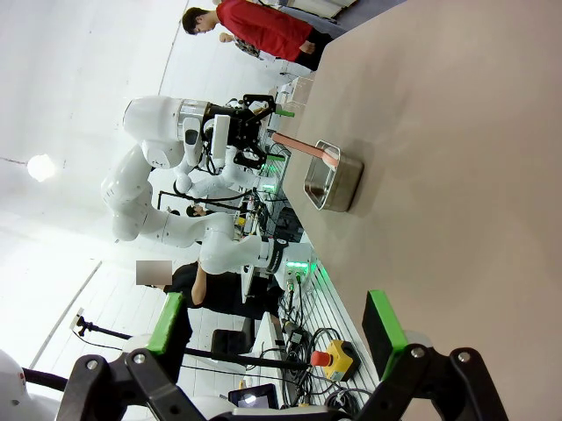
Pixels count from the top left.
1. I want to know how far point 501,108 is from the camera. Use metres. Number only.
0.28
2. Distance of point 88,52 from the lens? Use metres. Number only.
3.44
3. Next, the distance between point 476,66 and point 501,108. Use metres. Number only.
0.09
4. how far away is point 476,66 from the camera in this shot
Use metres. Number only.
0.32
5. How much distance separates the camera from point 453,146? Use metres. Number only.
0.35
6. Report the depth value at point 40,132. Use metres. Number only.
3.67
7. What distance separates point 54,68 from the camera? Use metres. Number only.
3.37
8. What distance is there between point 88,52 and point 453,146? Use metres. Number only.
4.76
